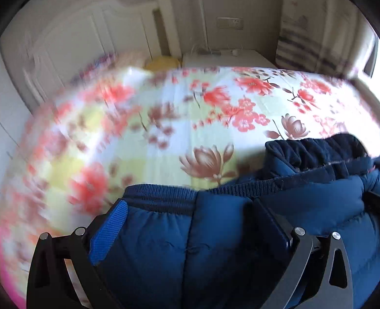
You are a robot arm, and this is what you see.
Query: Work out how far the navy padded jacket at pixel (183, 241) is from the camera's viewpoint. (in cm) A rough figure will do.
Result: roughly 10 cm
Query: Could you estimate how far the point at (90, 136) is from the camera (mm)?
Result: roughly 221 mm
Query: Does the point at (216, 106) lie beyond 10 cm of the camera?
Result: yes
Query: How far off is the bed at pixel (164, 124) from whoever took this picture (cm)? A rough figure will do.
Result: roughly 24 cm
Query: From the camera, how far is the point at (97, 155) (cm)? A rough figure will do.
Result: roughly 21 cm
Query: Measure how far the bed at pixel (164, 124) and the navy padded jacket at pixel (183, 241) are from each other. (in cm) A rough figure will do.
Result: roughly 19 cm
